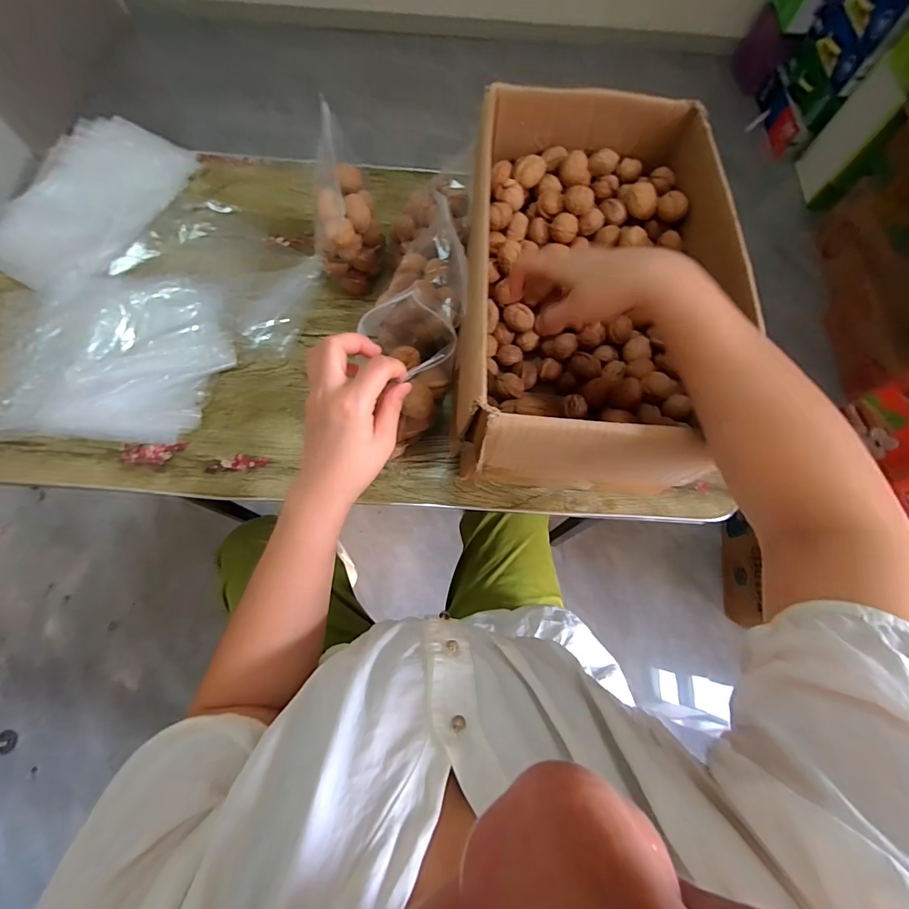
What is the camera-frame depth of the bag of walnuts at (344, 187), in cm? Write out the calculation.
Edges: (328, 103), (336, 285)
Actual size across the line of sight ≈ 22.3 cm
Size in pixels = √((336 − 328)² + (285 − 103)²) = 182 px
Focal length ≈ 420 px
Depth = focal length × actual size / size in pixels = 420 × 22.3 / 182 = 51.5 cm
